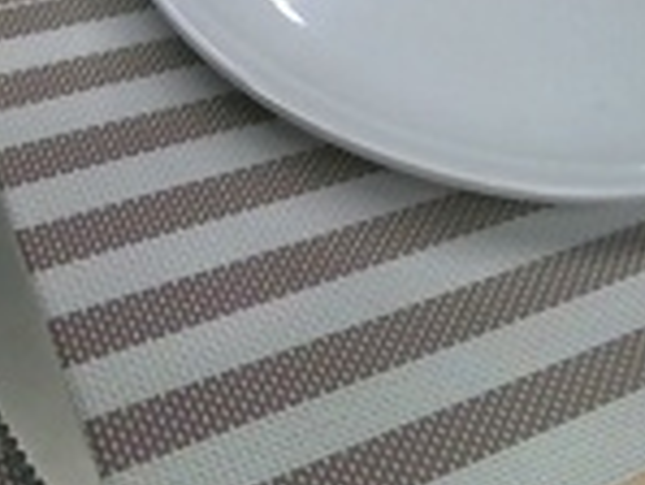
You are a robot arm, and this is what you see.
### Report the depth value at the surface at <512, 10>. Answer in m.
0.261 m

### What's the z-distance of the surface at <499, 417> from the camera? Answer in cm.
19.3 cm

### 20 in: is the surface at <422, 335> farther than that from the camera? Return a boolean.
False

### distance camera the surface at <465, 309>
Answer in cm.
20.5 cm

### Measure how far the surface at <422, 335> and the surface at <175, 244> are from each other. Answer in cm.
5.5 cm

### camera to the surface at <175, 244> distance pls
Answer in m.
0.199 m

